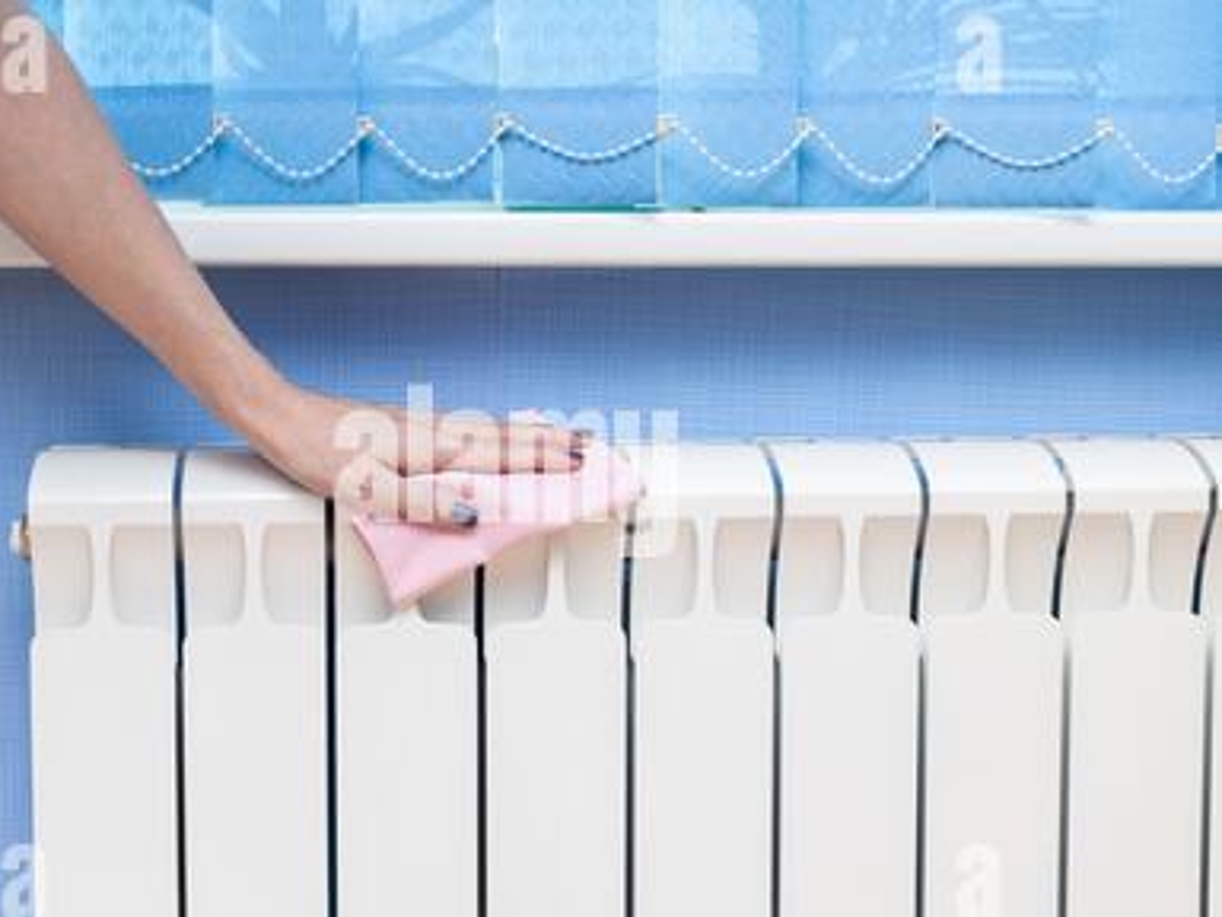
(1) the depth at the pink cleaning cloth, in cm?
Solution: 177
